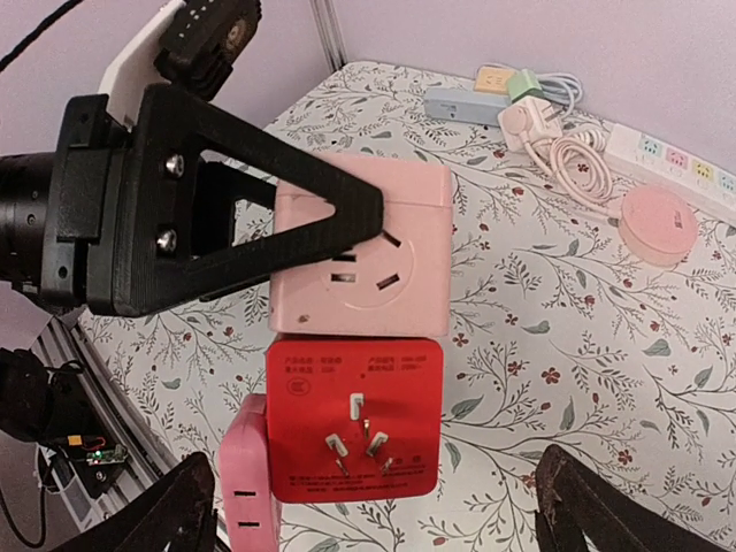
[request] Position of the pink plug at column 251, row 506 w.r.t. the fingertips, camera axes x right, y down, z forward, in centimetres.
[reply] (-4.0, 2.3, 1.5)
